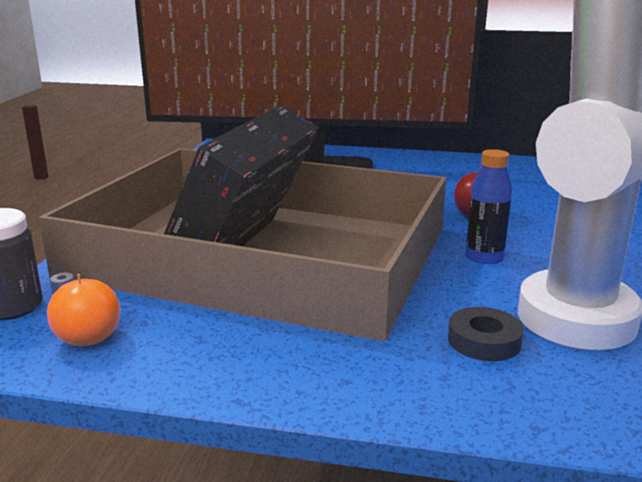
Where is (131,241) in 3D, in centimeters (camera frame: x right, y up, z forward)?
(-20.2, 0.0, 71.7)

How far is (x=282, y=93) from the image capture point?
1.08 m

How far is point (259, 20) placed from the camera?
1038 mm

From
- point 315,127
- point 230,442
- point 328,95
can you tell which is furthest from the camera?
point 328,95

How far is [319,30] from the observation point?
103.6 centimetres

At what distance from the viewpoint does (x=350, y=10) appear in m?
1.02

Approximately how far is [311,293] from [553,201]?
51.9 cm

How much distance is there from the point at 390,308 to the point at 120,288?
304 millimetres

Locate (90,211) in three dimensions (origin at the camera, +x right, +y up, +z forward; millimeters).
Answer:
(-281, 36, 823)

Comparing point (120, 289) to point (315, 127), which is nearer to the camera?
point (120, 289)

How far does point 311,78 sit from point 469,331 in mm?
570

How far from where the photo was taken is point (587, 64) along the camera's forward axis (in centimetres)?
57.7

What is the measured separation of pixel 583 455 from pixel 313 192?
0.54 metres

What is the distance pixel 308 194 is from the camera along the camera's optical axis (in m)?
0.96

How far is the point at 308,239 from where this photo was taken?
2.871ft

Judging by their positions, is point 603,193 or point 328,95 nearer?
point 603,193

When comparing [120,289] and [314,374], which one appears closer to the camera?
[314,374]

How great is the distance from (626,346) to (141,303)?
493 millimetres

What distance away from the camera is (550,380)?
23.52 inches

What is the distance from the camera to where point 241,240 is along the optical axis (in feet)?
2.73

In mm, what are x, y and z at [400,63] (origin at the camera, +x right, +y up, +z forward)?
(124, 274, 1045)

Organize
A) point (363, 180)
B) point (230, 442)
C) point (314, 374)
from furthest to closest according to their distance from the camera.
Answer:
point (363, 180), point (314, 374), point (230, 442)

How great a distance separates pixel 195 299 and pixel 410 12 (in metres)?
0.57
